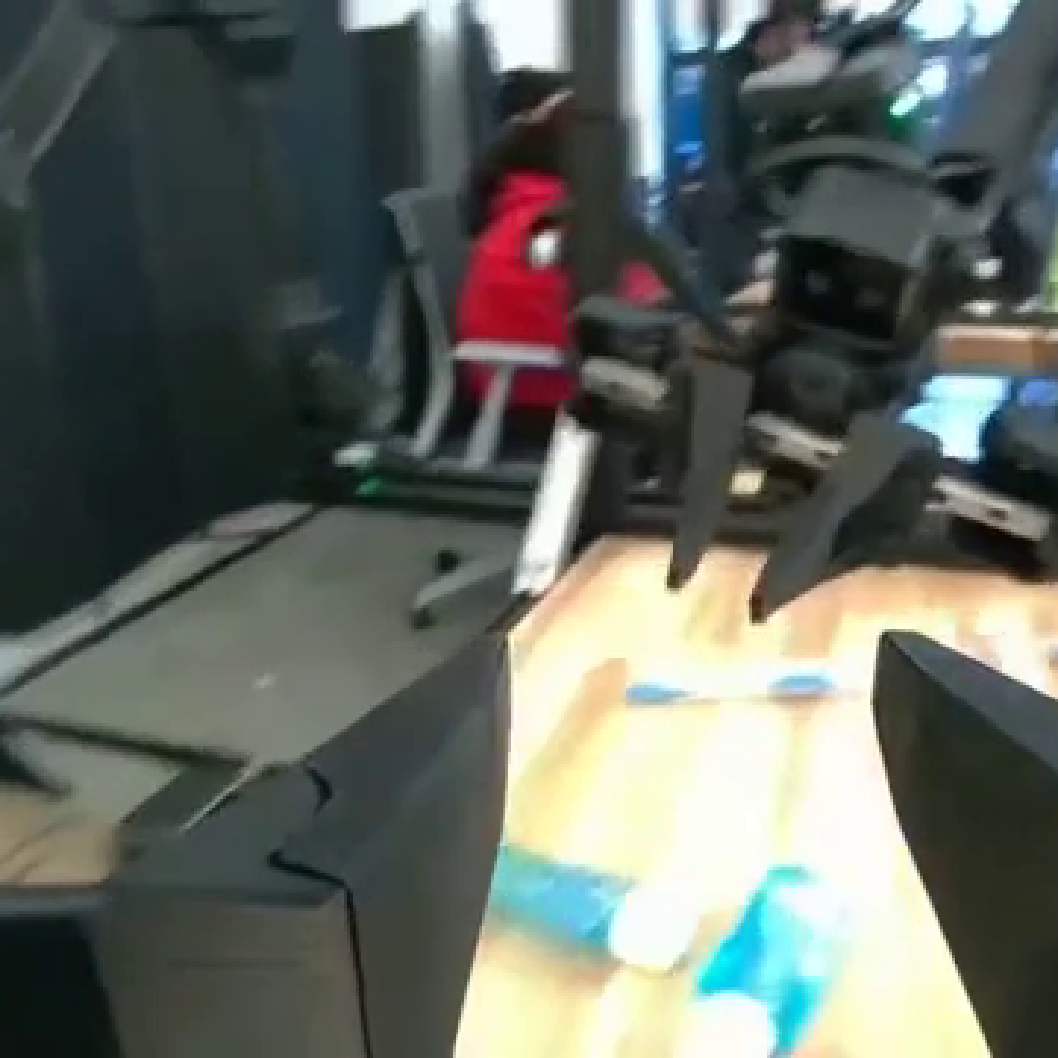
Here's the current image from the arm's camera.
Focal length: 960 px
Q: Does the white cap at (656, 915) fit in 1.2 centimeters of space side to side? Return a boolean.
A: false
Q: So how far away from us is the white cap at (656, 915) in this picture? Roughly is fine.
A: About 33 centimeters from the camera.
